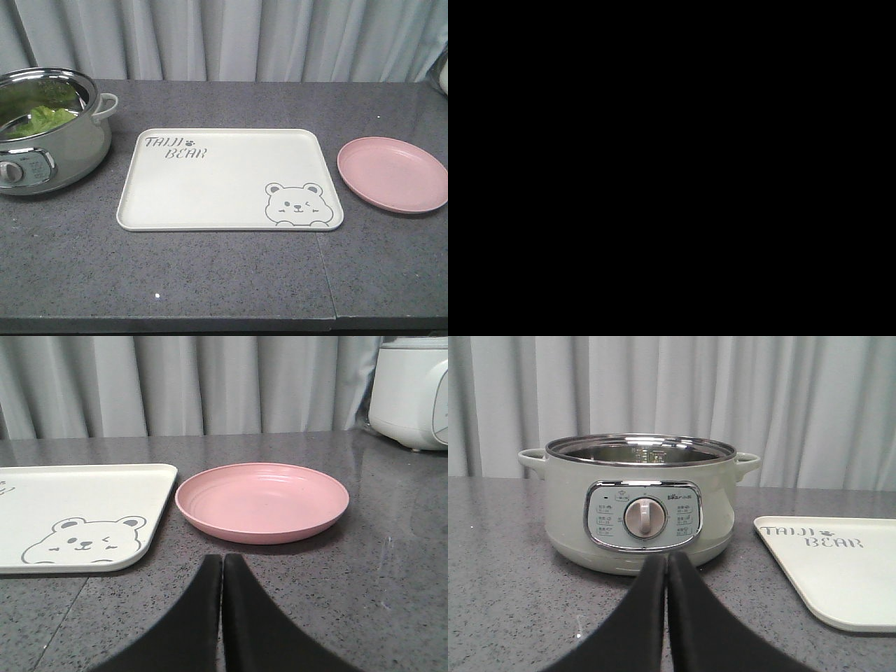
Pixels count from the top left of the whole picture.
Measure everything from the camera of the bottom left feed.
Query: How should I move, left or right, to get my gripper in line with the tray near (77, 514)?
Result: left
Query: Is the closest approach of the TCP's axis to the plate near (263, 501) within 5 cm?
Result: nope
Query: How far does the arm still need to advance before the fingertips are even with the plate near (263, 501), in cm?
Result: about 30.2 cm
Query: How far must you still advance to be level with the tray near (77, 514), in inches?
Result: about 11.2 in
